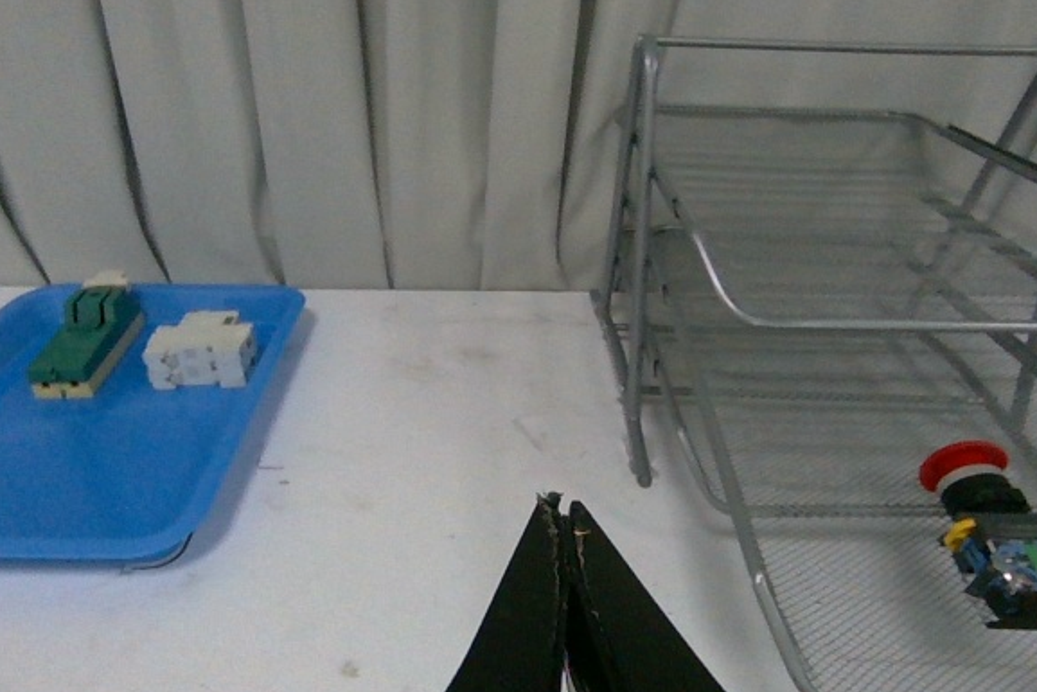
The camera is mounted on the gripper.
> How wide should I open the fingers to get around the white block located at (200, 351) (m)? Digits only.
0.083
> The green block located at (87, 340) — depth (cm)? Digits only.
57.2
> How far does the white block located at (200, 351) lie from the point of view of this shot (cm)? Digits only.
55.0
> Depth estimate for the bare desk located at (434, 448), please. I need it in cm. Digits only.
50.8
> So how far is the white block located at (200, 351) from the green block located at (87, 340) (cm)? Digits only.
10.3
